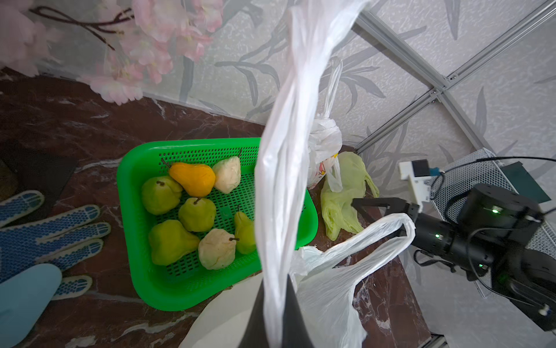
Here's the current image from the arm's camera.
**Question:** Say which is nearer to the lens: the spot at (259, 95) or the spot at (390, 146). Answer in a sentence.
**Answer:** Of the spot at (259, 95) and the spot at (390, 146), the lower depth value goes to the spot at (259, 95).

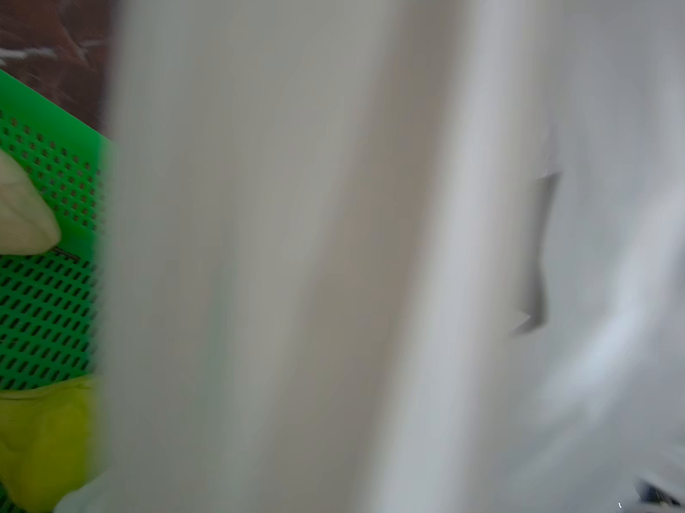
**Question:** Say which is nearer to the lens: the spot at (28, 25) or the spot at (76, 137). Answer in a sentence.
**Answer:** Of the spot at (28, 25) and the spot at (76, 137), the lower depth value goes to the spot at (76, 137).

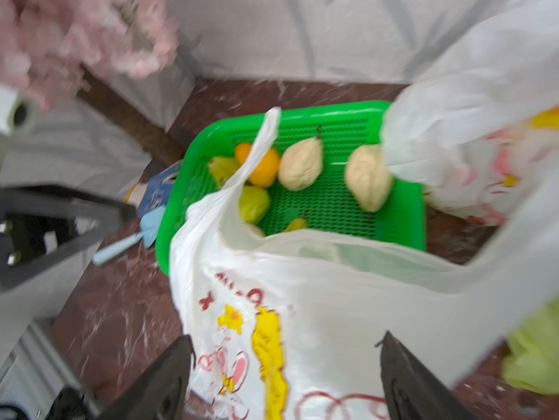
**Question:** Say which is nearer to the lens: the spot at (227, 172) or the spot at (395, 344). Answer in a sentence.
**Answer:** Of the spot at (227, 172) and the spot at (395, 344), the lower depth value goes to the spot at (395, 344).

